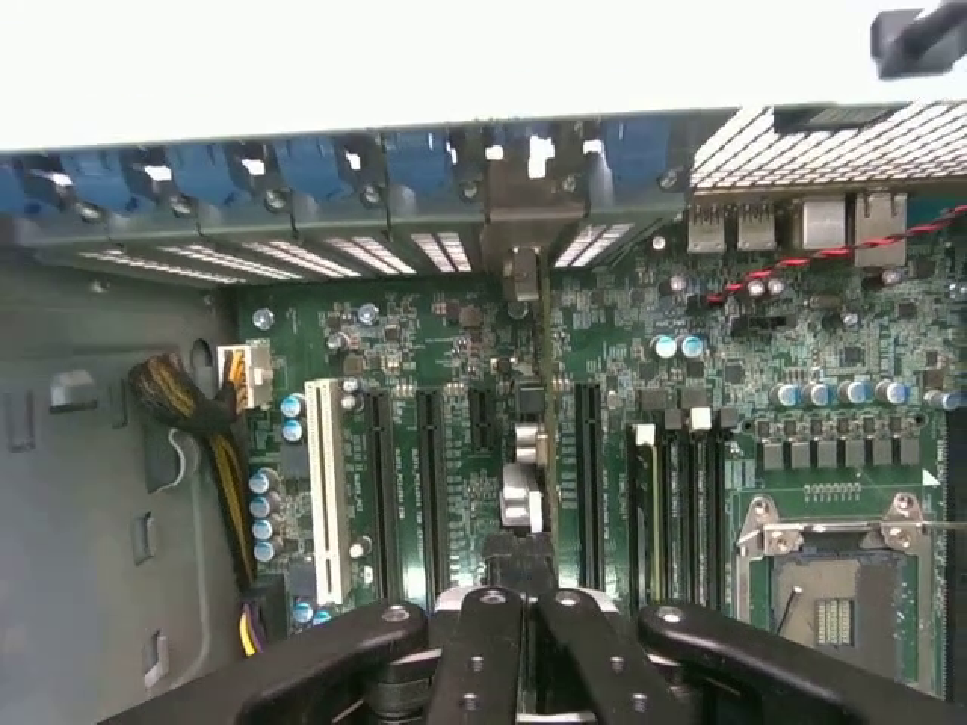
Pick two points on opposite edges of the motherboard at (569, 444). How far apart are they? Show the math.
Real span ≈ 27.3 cm
Edges: (250, 431), (946, 461)
Span in pixels = √((946 - 250)² + (461 - 431)²) = 697 px
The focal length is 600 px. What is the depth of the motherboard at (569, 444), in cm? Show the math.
Depth = focal length · real span / span in pixels = 600 · 27.3 / 697 = 23.5 cm
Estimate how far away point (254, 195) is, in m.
0.121
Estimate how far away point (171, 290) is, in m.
0.199
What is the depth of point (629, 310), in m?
0.229
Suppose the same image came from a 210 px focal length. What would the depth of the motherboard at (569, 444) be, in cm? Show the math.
Depth = focal length · real span / span in pixels = 210 · 27.3 / 697 = 8.2 cm
